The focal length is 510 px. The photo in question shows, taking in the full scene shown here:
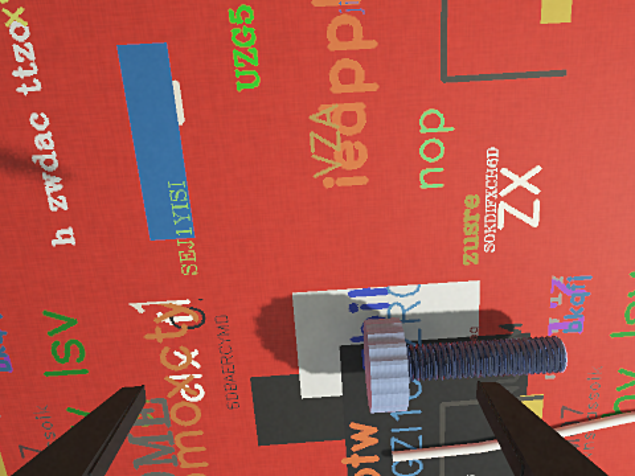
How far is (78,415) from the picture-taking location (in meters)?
0.31

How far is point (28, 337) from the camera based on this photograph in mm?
291

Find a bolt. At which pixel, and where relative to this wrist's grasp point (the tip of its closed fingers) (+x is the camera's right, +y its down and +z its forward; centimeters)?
(446, 361), offset (6.8, 1.7, 10.5)

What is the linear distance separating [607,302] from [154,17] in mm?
284

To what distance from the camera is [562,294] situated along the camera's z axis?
0.926ft

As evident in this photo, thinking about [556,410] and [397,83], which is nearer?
[397,83]

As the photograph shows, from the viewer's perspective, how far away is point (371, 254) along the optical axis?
0.906 ft

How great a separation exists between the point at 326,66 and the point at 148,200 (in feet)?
0.37

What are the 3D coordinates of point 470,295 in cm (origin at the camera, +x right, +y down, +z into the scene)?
(8.6, 3.2, 28.3)

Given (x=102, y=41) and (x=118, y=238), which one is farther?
(x=118, y=238)

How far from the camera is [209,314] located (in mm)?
287

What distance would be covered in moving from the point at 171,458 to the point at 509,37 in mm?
304

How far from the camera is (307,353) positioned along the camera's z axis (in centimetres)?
29.4

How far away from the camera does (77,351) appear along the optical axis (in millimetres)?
294

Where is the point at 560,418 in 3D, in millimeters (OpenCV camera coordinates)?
(150, 111, 306)

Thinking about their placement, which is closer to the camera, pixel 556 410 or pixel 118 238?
pixel 118 238

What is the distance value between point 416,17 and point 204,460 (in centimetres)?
27.9

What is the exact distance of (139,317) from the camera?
28.8 cm
